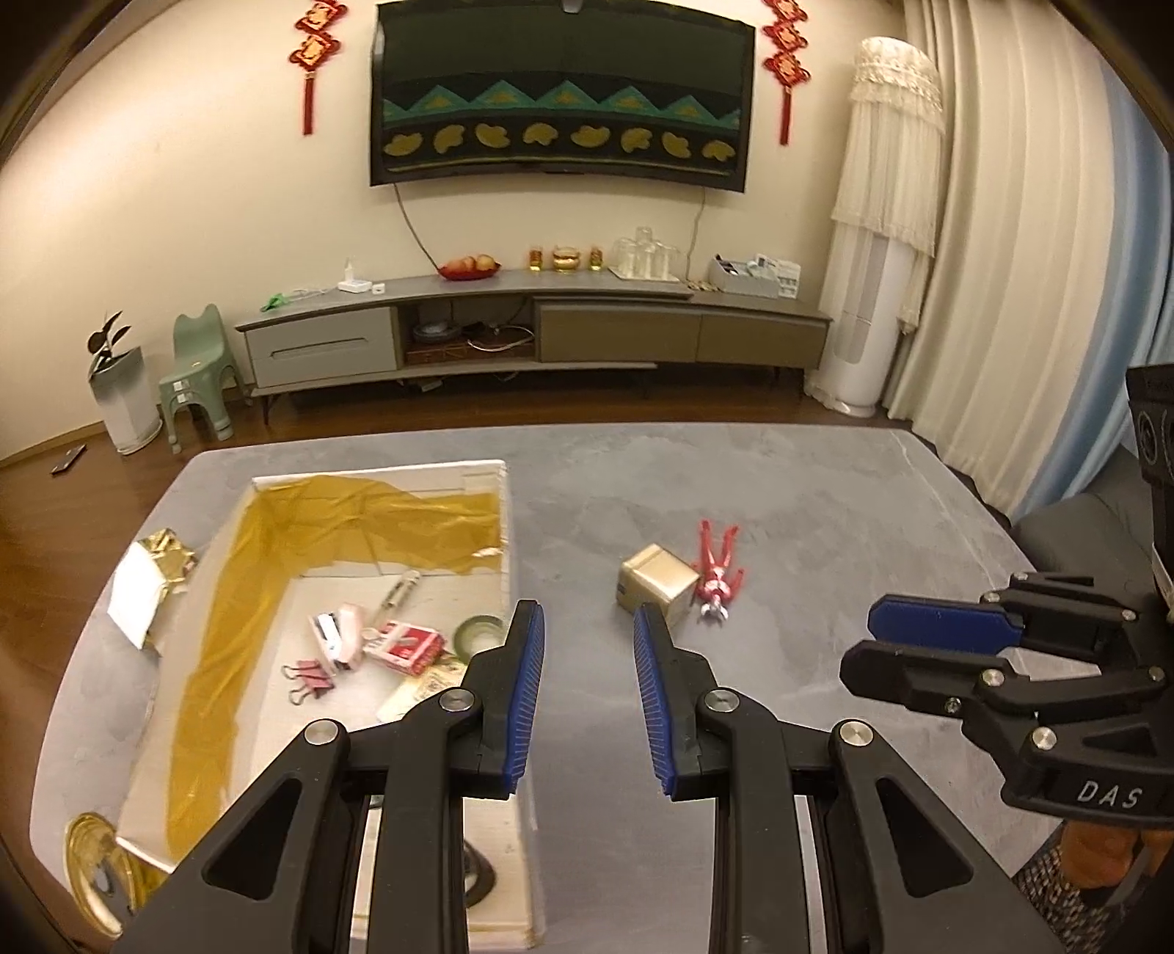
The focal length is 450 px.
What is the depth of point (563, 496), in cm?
49.6
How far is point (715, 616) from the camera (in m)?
0.371
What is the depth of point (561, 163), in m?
1.282
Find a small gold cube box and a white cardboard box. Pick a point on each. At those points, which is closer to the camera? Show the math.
Small gold cube box: pixel (657, 588), depth ≈ 34.0 cm
White cardboard box: pixel (505, 514), depth ≈ 28.3 cm
Comparison: 28.3 < 34.0
Answer: white cardboard box
